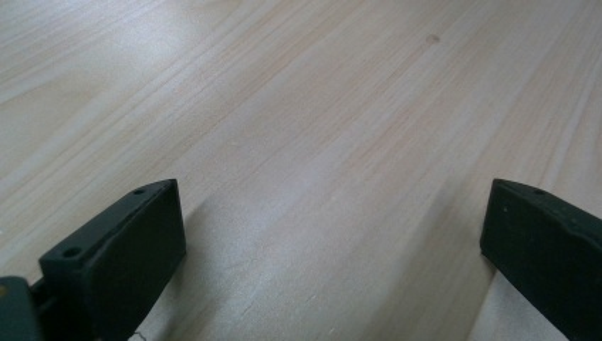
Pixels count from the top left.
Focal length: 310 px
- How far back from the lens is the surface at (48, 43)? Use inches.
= 5.9
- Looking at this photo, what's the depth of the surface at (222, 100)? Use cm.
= 12.9
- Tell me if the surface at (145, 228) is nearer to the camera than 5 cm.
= no
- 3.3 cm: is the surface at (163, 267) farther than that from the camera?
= yes
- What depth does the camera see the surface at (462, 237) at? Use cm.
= 10.3
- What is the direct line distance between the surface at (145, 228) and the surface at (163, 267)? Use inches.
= 0.5
